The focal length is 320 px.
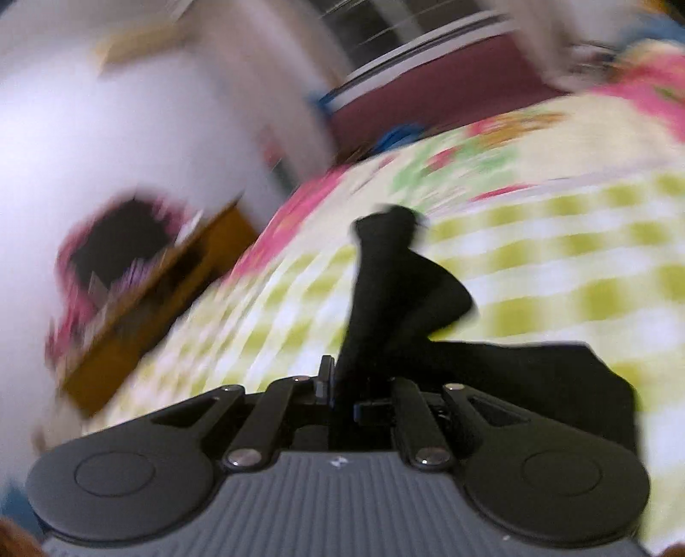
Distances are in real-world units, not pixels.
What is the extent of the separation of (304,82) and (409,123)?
3.058ft

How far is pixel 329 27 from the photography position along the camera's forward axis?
1.84 meters

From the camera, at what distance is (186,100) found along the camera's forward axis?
1879mm

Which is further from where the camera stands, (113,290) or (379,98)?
(379,98)

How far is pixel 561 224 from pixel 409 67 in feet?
6.22

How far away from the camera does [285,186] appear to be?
246.0cm

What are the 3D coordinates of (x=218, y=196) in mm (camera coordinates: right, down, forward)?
(-861, -646, 2059)

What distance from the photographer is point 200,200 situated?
1.96 metres

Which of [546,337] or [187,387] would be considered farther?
[187,387]

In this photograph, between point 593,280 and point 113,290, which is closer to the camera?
point 593,280

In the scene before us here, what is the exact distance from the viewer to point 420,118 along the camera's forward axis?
5.797 feet

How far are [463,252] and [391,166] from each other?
2.156 ft

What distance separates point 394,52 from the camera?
67.91 inches

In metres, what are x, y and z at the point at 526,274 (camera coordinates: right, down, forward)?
(0.233, -0.017, 0.350)

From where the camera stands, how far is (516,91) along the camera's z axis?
1.39 m

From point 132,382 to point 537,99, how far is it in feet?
7.40

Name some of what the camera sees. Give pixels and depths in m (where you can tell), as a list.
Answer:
- checked cover (556, 256): 0.337 m
- black pants (397, 291)

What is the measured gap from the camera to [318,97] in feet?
6.91
